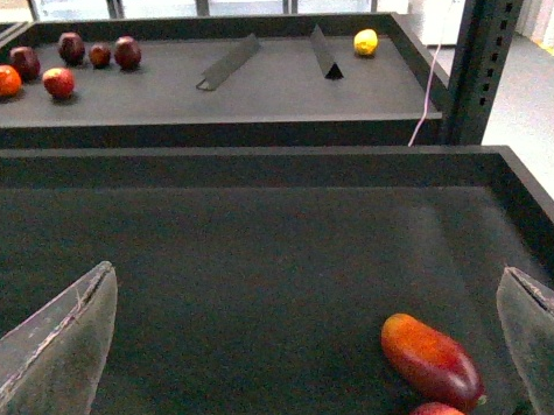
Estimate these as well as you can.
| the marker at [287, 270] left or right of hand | No marker in view. |
| the oblong orange-red fruit forward offset from fingertips along the approach axis (inches) | 9.5 |
